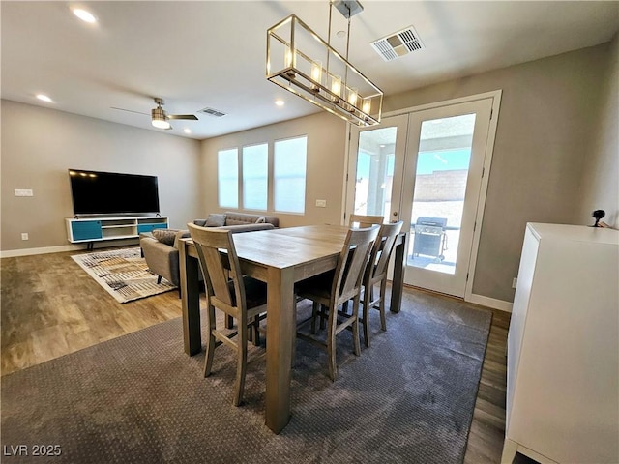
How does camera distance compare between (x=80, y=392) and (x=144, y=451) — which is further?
(x=80, y=392)

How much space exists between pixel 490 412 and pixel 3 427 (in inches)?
106

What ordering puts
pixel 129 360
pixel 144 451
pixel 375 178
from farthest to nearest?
pixel 375 178 > pixel 129 360 > pixel 144 451

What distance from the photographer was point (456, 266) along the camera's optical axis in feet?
10.2

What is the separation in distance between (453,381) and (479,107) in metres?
2.90

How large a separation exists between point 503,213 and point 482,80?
1.54 metres

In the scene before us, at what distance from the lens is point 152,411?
4.54 feet

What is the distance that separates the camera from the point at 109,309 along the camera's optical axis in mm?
2545

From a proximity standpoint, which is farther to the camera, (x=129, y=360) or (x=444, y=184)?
(x=444, y=184)

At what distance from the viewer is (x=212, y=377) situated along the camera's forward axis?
65.2 inches

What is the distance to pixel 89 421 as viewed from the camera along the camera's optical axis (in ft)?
4.30

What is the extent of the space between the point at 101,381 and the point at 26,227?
4.94 metres

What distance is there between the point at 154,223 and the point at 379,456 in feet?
20.3

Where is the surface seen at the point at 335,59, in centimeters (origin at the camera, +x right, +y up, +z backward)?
(28, 188, -263)

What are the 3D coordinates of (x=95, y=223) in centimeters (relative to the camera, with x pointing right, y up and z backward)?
(-436, 17, -493)

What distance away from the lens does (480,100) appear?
2.80 metres

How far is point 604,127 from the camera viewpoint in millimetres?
2023

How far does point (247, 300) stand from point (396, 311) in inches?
72.2

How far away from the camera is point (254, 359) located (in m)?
1.84

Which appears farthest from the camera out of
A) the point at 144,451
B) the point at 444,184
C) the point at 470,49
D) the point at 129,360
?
the point at 444,184

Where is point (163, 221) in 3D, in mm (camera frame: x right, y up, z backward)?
(-3558, 248, -5910)

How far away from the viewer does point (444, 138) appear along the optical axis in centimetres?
307
